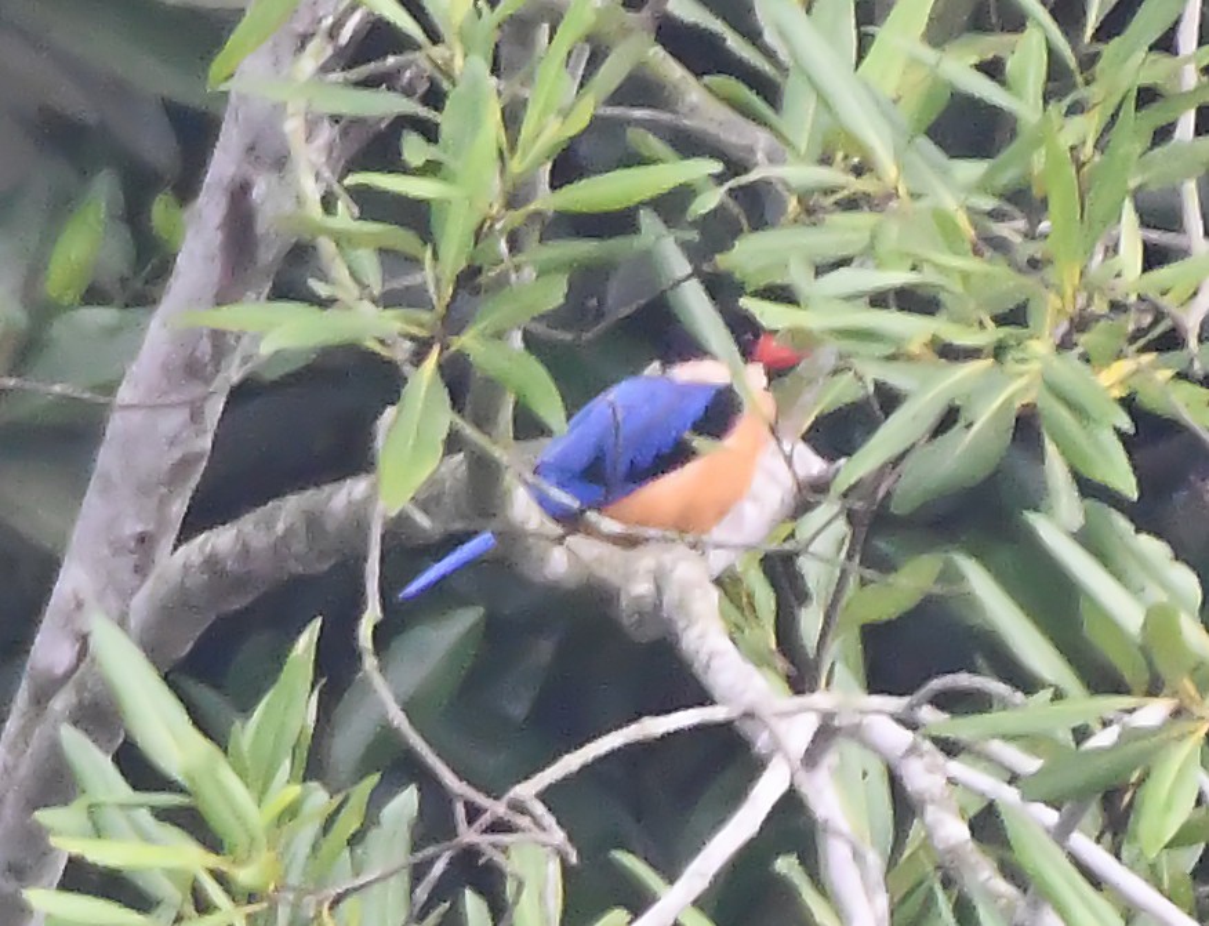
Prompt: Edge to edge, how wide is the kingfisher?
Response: About 10.1 centimetres.

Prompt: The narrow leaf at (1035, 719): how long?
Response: About 9.1 centimetres.

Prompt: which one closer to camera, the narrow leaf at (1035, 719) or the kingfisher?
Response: The narrow leaf.

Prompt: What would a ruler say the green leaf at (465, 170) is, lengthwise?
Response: About 10.1 centimetres.

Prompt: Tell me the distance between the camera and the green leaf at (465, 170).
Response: About 97.2 centimetres.

